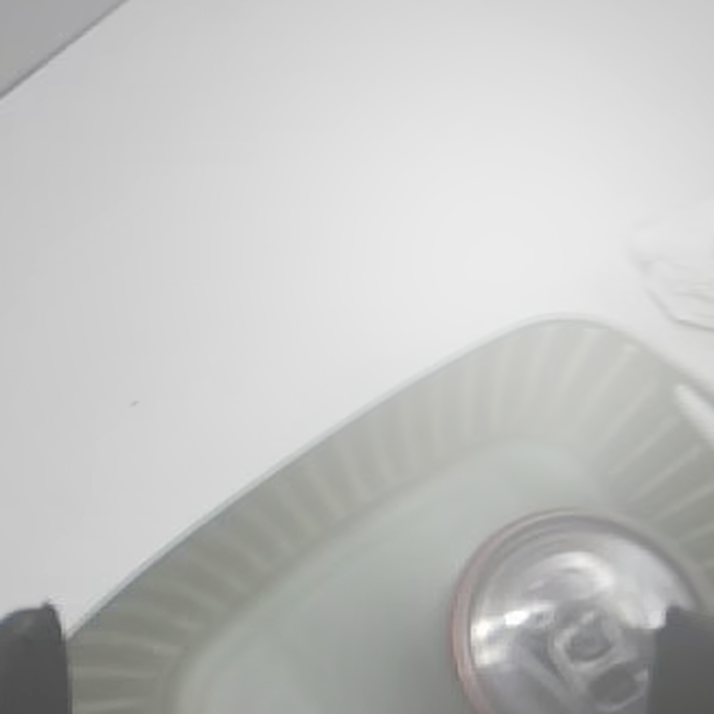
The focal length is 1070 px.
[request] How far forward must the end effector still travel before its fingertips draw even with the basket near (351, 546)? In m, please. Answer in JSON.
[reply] {"answer_m": 0.222}
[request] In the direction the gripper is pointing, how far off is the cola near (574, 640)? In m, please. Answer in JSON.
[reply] {"answer_m": 0.143}
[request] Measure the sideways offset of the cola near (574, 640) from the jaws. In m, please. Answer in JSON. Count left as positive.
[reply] {"left_m": -0.060}
